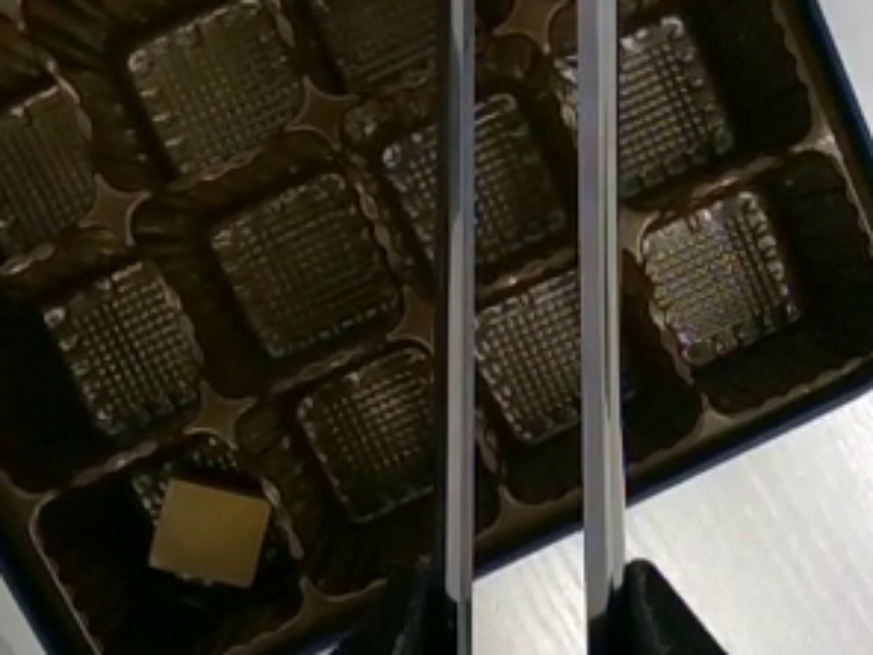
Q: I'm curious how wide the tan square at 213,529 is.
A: 2.3 cm
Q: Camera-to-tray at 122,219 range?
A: 22.8 cm
